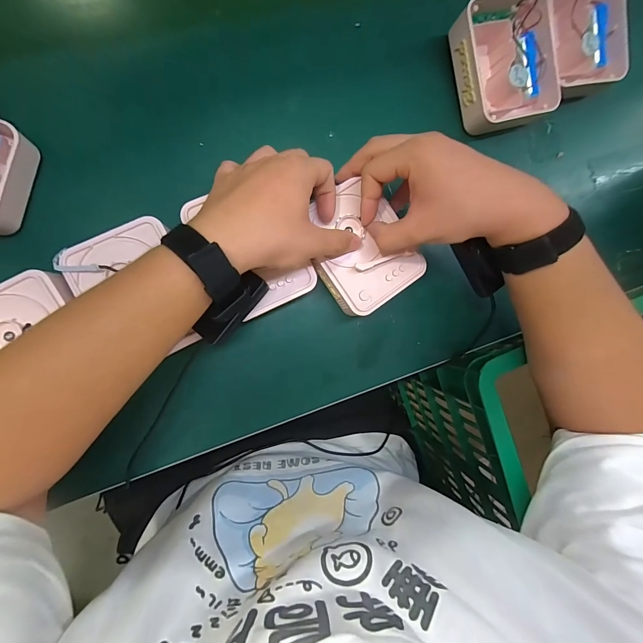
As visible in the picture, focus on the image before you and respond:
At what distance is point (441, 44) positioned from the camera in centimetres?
37.5

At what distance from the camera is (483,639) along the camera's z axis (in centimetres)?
21.0

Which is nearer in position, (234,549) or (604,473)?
(604,473)

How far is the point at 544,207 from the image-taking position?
24.3 centimetres

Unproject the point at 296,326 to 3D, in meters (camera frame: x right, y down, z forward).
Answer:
(-0.028, 0.004, 0.362)

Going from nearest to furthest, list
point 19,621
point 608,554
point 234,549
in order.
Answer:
point 19,621 < point 608,554 < point 234,549

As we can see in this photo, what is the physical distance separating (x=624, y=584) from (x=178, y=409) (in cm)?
35.9

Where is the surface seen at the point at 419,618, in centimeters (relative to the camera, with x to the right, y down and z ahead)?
(6.5, 19.6, 22.9)

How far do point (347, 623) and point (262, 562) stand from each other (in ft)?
0.410

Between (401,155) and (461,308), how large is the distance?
0.197 m

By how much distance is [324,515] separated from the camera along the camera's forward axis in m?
0.357

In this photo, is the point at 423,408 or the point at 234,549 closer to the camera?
the point at 234,549

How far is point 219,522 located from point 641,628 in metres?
0.310

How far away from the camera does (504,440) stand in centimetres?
32.6

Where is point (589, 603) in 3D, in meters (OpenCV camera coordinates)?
(0.160, 0.167, 0.207)

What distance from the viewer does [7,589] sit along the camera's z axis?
197 mm

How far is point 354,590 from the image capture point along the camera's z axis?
0.819 ft

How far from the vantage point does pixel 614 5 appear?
36.6cm

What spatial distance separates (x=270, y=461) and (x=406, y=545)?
0.184m

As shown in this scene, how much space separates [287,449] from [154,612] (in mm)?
226

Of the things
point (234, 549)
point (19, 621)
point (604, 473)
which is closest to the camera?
point (19, 621)

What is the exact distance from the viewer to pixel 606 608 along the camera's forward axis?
0.201 m

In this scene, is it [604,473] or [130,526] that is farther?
[130,526]
